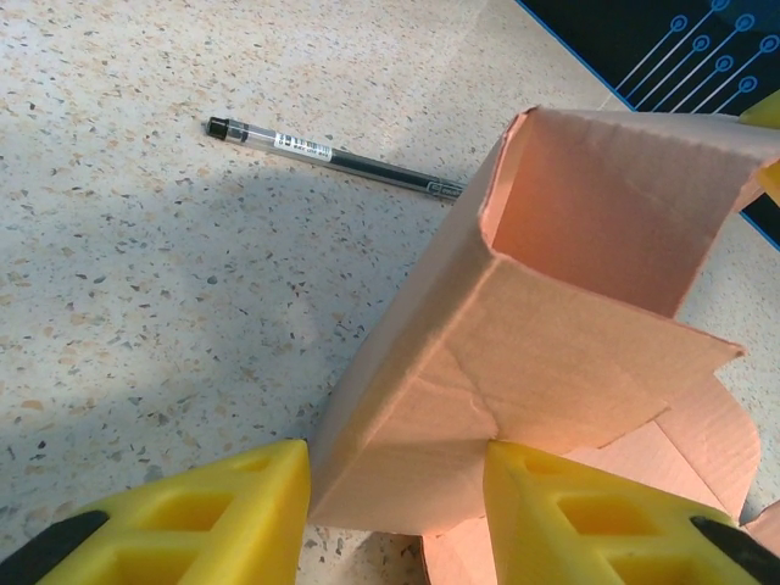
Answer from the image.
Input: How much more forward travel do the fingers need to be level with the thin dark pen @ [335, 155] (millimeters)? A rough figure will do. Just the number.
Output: 152
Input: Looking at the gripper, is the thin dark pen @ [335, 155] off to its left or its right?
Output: left
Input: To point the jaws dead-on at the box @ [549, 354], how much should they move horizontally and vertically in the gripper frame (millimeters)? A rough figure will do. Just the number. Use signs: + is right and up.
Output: [23, 31]
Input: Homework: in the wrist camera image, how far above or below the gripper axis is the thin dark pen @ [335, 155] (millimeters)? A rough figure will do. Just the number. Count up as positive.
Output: 30
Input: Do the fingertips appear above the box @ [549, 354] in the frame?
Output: no
